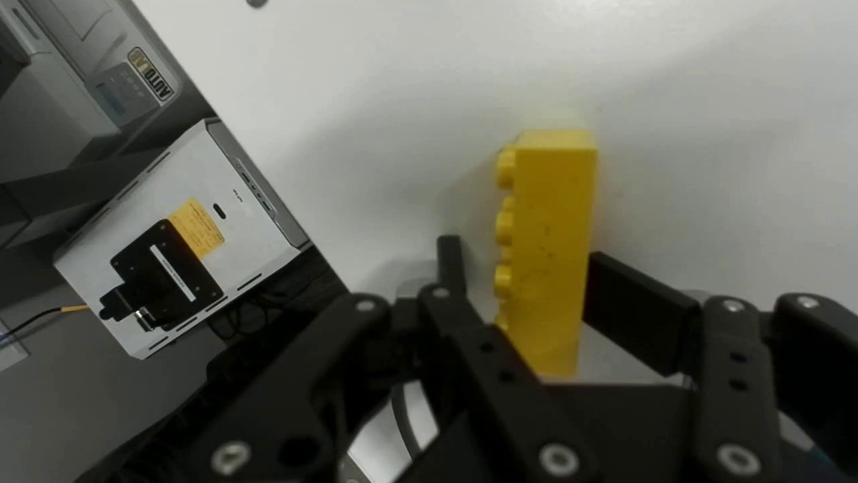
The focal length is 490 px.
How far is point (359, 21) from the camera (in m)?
0.150
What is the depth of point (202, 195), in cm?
70.1
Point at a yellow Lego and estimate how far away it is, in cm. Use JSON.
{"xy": [556, 249], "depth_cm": 13.6}
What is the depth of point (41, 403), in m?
0.887
